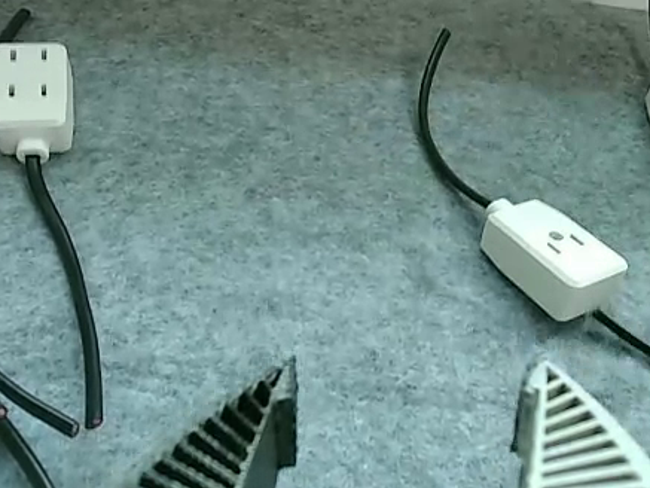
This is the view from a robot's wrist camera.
the white rectangular two-slot outlet socket at pixel (31, 97) distance from viewpoint ... 27.0 cm
the surface at (381, 14) camera depth ... 39.3 cm
camera distance difference the surface at (387, 145) vs the surface at (189, 411) ... 10.6 cm
the surface at (262, 342) distance from viewpoint ... 22.6 cm
the surface at (6, 179) observed depth ... 26.4 cm
